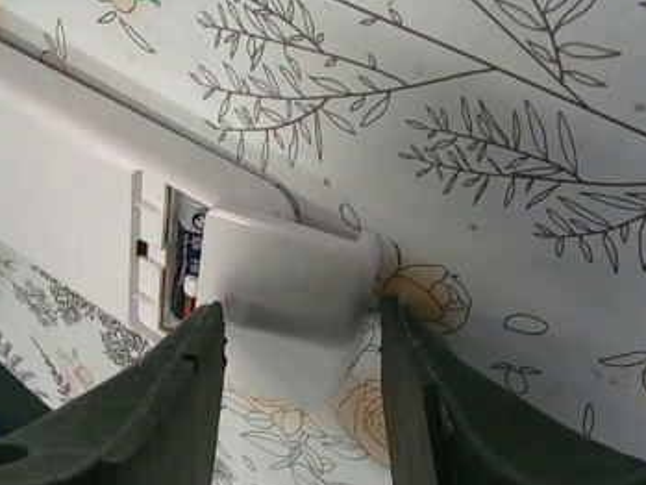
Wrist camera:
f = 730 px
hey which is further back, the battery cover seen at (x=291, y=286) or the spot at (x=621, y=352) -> The battery cover seen at (x=291, y=286) is the farther one.
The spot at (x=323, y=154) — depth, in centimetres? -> Looks like 14.3 cm.
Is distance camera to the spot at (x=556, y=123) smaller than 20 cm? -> Yes.
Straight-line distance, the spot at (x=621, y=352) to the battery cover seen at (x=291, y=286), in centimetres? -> Best guess: 6.2 cm.
